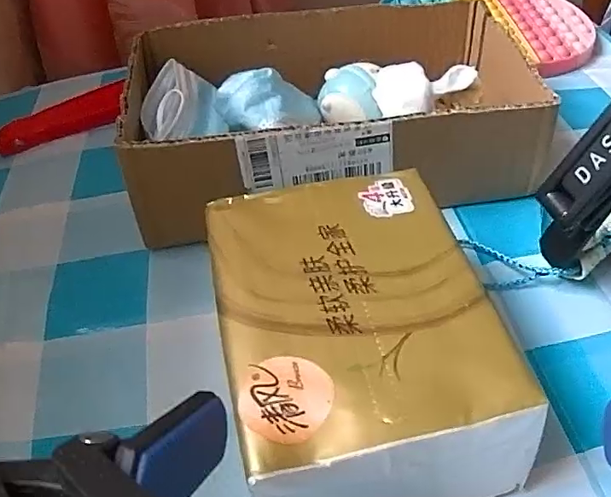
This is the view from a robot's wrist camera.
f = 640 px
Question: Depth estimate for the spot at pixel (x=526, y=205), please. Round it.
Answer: 34cm

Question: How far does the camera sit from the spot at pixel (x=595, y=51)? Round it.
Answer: 49cm

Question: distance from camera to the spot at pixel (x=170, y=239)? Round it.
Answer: 33cm

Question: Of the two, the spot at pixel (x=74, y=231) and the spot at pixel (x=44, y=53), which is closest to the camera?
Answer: the spot at pixel (x=74, y=231)

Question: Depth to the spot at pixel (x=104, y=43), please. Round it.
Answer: 62cm

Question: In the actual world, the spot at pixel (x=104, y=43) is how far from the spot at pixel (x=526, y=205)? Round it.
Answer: 48cm

